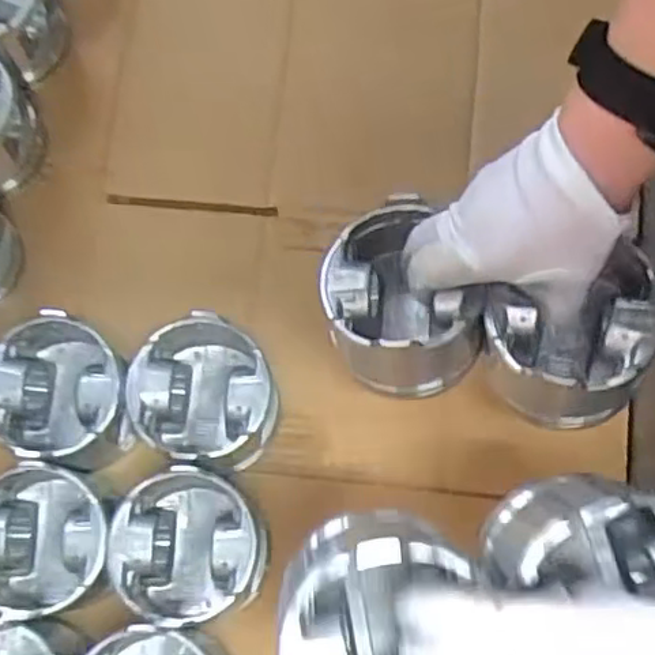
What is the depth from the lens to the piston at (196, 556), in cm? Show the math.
Edge pixels: (182, 465), (182, 627)
True size parallel to the image plane ≈ 11.3 cm
Apparent size = 627 − 465 = 162 px
Focal length ≈ 820 px
Distance = focal length × true size ÷ apparent size = 820 × 11.3 ÷ 162 = 57.2 cm
